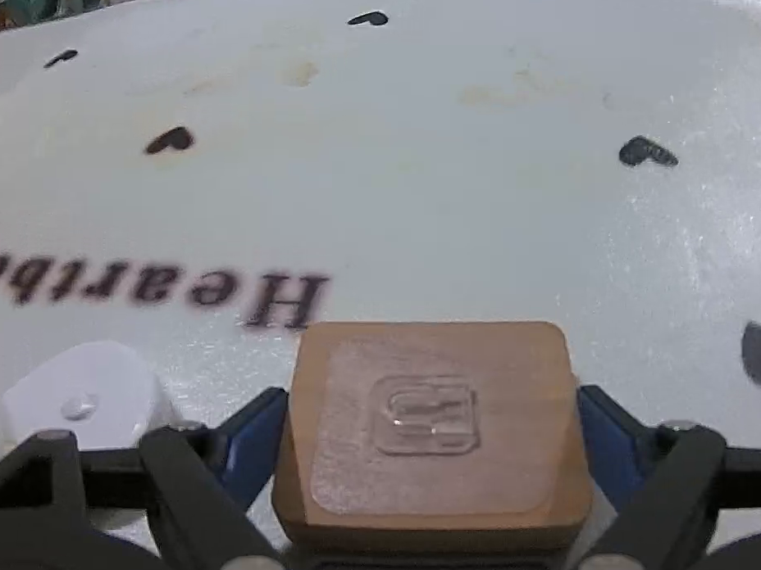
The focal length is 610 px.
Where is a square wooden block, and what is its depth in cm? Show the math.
Location: (426, 437)
Opposite edges: (284, 437), (581, 437)
Apparent span = 581 - 284 = 297 px
Actual span ~ 6.0 cm
Depth = focal length * actual span / apparent span = 610 * 6.0 / 297 = 12.3 cm
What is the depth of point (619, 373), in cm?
17.8
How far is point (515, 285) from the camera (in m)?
0.208
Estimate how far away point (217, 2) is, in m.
0.467
